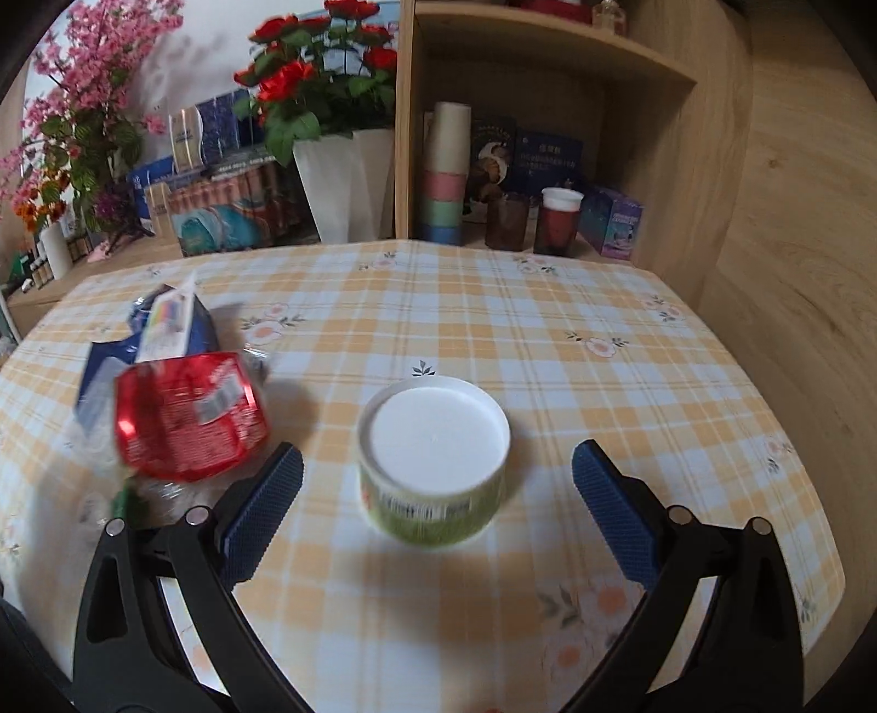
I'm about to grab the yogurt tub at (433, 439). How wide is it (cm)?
About 6.4 centimetres, judging by the image.
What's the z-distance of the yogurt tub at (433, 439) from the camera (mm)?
Close to 153 millimetres.
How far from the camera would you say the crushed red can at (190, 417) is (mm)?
The depth is 153 millimetres.
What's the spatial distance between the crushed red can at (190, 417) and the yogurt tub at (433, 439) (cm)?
Roughly 14.1 centimetres in a straight line.
